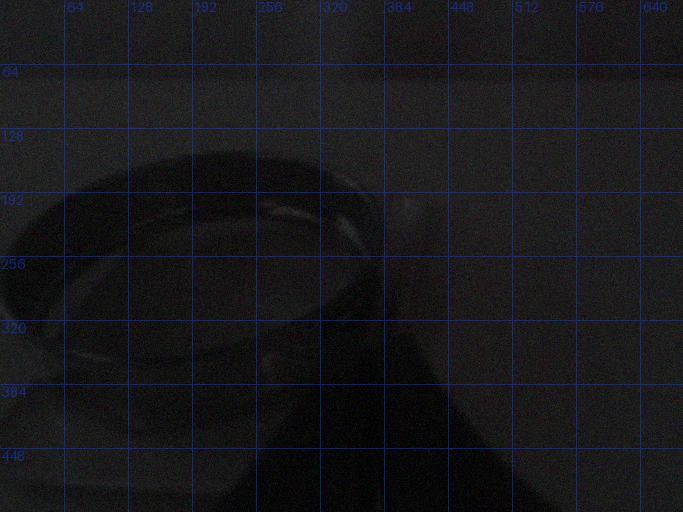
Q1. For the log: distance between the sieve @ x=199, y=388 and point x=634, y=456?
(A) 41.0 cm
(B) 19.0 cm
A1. B

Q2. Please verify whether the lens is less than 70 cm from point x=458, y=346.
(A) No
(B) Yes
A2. B

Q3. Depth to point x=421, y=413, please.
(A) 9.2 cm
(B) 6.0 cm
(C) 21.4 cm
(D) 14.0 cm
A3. A

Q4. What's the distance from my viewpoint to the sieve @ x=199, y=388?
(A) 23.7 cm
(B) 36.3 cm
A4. B

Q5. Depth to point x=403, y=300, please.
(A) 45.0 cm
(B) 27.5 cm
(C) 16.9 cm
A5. A

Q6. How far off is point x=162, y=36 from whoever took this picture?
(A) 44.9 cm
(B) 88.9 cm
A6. B

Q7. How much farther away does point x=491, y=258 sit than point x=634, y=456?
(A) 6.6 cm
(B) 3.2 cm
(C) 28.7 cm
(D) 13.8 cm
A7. D

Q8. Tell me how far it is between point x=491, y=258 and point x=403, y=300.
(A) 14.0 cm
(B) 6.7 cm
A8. B

